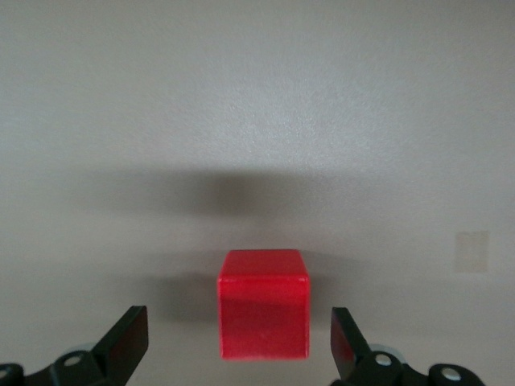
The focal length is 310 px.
Operator: will need to grip the red block at (263,285), how wide is it
I need it in centimetres.
Robot: Roughly 5.1 centimeters.
Operator: distance camera the red block at (263,285)
I need it in centimetres.
Robot: Roughly 17.5 centimeters.
